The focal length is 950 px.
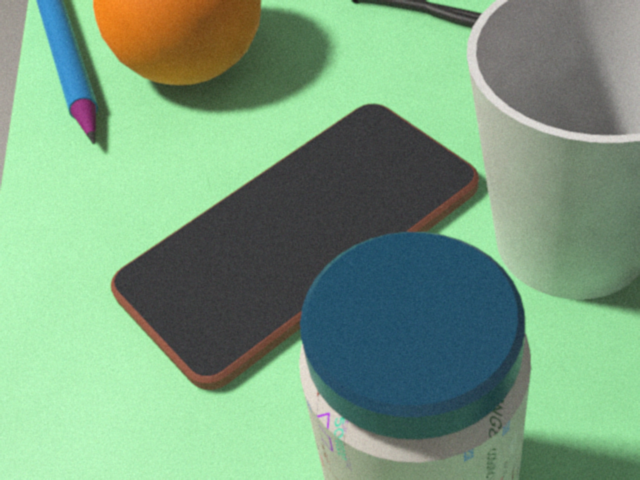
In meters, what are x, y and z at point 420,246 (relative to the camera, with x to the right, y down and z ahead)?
(0.026, 0.002, 0.250)

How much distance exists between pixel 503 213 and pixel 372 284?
118mm

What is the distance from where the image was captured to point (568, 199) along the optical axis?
31.1cm

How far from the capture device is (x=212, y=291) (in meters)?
0.376

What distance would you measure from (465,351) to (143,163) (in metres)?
0.249

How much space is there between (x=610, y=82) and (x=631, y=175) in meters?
0.076

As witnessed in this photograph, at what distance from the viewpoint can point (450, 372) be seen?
225 millimetres

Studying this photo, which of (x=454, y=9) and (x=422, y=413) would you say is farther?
(x=454, y=9)

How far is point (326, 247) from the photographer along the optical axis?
0.384 metres

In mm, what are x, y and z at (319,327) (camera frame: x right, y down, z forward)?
(0, 22, 237)

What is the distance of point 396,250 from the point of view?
0.820 feet

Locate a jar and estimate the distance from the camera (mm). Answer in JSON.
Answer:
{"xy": [415, 362], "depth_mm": 228}

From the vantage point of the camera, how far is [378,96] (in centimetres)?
45.1

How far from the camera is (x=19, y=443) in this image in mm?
351

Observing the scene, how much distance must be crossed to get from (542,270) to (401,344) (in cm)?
14.0

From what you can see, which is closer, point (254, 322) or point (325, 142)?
point (254, 322)

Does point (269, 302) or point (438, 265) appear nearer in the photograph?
point (438, 265)

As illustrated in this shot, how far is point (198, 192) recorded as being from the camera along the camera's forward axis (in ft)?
1.388
